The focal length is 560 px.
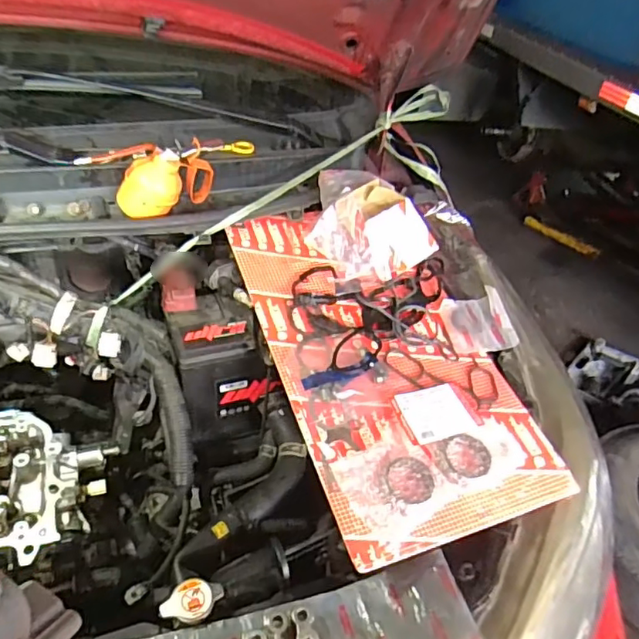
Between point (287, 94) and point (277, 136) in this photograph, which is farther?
point (287, 94)

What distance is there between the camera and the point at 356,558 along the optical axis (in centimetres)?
55.8

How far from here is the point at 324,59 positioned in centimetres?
89.8

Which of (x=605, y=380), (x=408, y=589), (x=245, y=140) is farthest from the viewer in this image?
(x=605, y=380)

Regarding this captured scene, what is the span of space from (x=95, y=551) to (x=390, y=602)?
1.722ft

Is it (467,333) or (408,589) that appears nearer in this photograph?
(408,589)

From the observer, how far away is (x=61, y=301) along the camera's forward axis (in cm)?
77.7

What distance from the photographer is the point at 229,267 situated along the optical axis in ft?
2.667

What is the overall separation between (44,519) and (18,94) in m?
0.614

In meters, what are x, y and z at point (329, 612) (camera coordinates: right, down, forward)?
(0.011, 0.299, 0.569)

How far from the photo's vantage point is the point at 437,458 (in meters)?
0.640

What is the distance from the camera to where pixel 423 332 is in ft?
2.562

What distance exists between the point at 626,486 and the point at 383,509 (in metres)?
1.351

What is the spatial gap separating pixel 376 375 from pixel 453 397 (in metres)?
0.099

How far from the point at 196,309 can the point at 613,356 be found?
202.6cm

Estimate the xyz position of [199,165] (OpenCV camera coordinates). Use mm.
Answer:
(-171, -219, 793)

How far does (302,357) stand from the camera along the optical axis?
2.320 ft

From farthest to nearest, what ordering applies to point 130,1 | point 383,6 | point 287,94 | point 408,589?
point 287,94, point 383,6, point 130,1, point 408,589

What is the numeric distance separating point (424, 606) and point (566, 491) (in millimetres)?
219

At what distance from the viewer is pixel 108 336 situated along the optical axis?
0.757m

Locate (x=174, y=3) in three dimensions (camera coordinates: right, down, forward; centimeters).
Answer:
(-19.8, -43.4, 76.5)

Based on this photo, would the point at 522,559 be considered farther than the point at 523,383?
No

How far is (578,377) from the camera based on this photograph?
2.253 m
